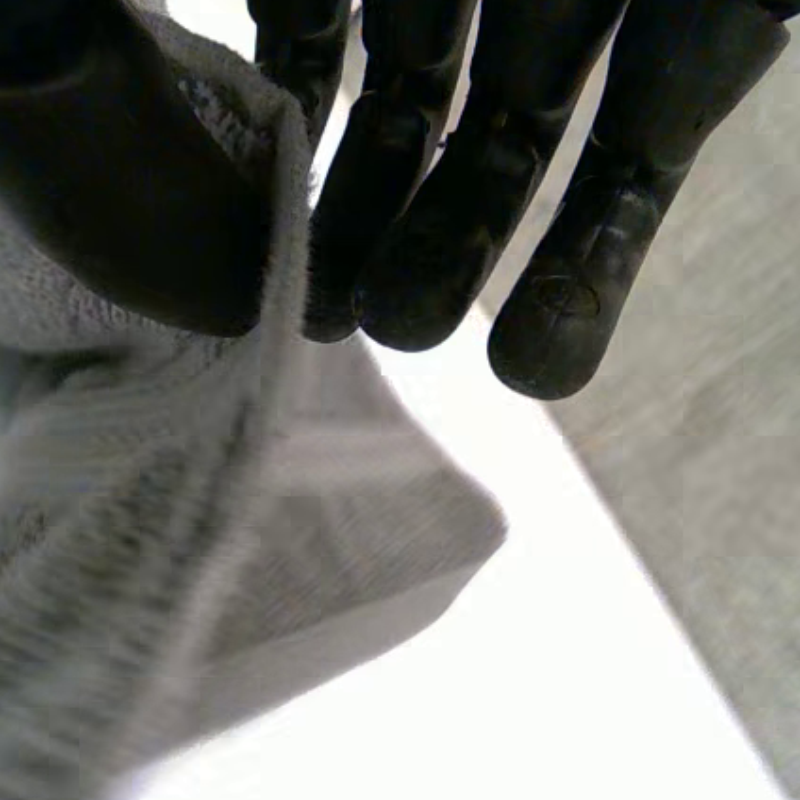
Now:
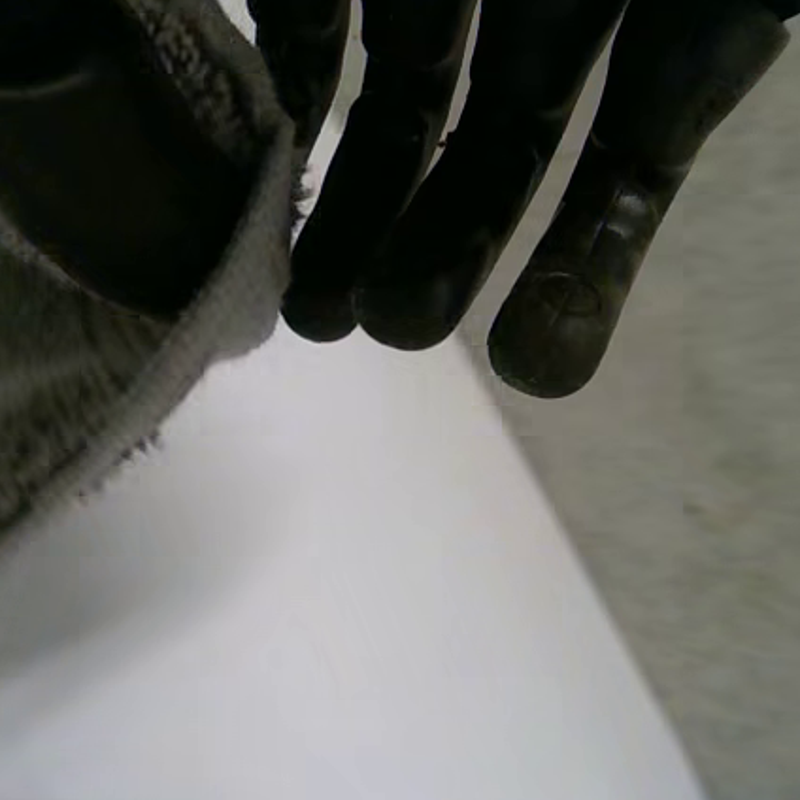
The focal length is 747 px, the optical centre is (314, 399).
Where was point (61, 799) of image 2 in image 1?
out of view
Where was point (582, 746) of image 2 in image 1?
out of view
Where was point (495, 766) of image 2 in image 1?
out of view
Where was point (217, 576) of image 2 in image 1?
out of view
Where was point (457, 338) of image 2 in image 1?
[707, 669]
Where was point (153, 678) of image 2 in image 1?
out of view
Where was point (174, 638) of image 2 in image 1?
out of view
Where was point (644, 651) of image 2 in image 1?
out of view
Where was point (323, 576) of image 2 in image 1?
out of view
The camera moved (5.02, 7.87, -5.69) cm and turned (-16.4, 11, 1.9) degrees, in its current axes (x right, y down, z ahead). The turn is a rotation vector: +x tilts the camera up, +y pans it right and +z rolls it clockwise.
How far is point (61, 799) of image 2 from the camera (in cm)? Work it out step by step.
Same point in image 1: out of view, so can't triangulate
Depth by eye ≈ 20.5 cm
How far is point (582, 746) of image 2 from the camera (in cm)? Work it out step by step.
Same point in image 1: out of view, so can't triangulate
Depth by eye ≈ 48.4 cm
